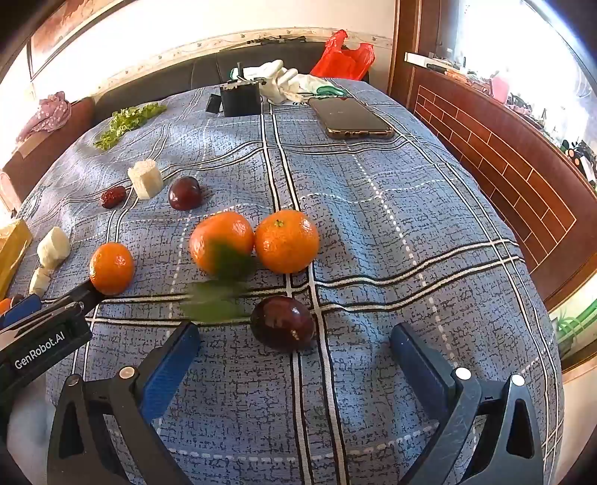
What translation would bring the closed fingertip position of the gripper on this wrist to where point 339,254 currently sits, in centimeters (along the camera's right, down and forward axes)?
(2.5, -3.8, 0.3)

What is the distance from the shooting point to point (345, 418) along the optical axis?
0.076 meters

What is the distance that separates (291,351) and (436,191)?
154 mm

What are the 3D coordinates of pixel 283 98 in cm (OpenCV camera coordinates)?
(-1.9, -25.4, 30.2)

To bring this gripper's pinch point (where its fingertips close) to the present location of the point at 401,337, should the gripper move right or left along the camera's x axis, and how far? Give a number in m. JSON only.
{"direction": "right", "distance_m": 0.046}

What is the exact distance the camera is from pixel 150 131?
28.4 centimetres

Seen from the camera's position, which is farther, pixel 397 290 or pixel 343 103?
pixel 343 103

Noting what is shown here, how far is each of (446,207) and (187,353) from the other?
184mm

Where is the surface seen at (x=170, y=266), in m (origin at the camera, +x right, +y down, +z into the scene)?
(-0.082, 0.006, 0.135)

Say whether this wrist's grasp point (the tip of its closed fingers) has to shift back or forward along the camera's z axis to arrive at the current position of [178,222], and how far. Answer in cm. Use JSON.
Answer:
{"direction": "forward", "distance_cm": 2.9}

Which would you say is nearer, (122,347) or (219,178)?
(122,347)

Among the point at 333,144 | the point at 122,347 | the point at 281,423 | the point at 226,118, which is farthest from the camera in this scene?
the point at 226,118

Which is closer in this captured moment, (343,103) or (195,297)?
(195,297)

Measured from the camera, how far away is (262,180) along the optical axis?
0.593 feet

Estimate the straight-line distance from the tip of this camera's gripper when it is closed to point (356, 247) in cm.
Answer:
5.6

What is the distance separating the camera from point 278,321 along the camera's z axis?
93 millimetres

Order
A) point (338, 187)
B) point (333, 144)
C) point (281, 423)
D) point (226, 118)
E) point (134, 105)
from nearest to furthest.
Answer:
point (281, 423), point (338, 187), point (333, 144), point (226, 118), point (134, 105)

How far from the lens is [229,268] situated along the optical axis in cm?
11.4

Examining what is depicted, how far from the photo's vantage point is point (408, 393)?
0.267ft

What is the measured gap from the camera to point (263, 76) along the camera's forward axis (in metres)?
0.258

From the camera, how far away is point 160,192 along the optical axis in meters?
0.185

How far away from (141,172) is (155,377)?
7.17 inches

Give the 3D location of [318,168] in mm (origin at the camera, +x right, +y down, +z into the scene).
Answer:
(20, -75, 184)

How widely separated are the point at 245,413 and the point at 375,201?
0.158 m

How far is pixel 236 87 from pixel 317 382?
0.332 metres

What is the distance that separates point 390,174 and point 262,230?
0.416 feet

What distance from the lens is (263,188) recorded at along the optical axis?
0.176 meters
